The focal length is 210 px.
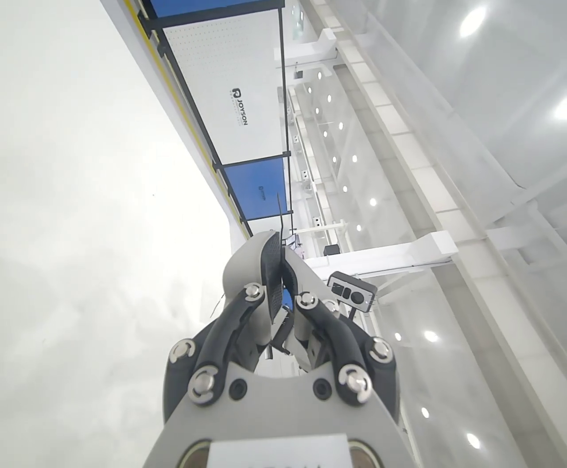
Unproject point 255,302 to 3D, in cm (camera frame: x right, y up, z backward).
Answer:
(-1.1, -2.5, -9.0)

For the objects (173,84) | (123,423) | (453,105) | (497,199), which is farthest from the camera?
(453,105)

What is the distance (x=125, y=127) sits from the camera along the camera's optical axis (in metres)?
0.284

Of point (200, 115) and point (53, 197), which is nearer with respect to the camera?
point (53, 197)

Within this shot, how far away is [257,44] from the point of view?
1.640 metres

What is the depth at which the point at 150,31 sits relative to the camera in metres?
1.470

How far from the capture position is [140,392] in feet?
0.782

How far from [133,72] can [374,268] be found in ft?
11.672

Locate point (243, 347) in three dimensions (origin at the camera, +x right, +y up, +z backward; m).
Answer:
(-0.015, -0.042, -0.083)

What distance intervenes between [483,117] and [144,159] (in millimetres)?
3950

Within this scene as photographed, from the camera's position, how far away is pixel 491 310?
95.66 inches

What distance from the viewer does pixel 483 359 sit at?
263.1cm

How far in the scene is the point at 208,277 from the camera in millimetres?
518

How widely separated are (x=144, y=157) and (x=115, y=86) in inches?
3.71

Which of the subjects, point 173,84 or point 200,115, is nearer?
point 173,84

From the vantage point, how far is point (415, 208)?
3588 millimetres

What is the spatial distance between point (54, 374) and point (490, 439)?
4399 mm
